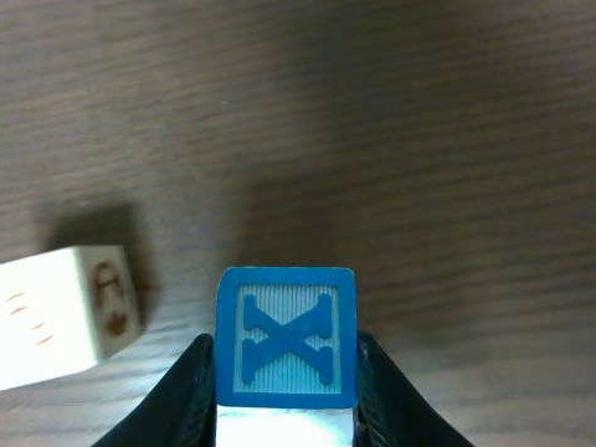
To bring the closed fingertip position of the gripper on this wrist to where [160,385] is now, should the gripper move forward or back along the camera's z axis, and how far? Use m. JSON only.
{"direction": "back", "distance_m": 0.027}

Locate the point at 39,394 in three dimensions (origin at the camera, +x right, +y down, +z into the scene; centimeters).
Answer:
(-8.3, 5.5, 12.4)

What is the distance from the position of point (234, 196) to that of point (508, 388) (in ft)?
0.332

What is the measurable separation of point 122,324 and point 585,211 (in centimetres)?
14.2

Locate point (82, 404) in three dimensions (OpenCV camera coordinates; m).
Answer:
(-0.068, 0.057, 0.124)

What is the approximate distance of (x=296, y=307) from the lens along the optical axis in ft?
0.286

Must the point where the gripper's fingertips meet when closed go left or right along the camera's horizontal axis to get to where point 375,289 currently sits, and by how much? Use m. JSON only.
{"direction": "right", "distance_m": 0.029}

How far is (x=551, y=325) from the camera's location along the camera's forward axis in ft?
0.406

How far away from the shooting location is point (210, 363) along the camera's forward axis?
81mm

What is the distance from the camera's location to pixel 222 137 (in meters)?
0.128

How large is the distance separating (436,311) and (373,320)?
0.019 m

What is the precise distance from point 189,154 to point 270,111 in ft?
0.097

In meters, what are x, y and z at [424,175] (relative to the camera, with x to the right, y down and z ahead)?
(0.039, -0.015, 0.127)

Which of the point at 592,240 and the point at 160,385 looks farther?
the point at 592,240

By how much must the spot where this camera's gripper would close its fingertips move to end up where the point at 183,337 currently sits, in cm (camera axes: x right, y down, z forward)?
(-3.1, 0.1, 3.0)

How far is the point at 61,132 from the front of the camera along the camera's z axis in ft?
0.423

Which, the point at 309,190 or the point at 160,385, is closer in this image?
the point at 160,385

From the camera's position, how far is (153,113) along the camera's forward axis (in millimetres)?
129

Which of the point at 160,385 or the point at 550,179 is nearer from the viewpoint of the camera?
the point at 160,385

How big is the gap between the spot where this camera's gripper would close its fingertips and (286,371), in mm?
13

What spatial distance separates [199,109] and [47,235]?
6.4cm

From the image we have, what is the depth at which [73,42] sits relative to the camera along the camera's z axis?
0.428ft

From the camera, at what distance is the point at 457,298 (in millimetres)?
125

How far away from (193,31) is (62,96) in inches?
1.91

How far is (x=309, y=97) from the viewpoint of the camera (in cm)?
12.9
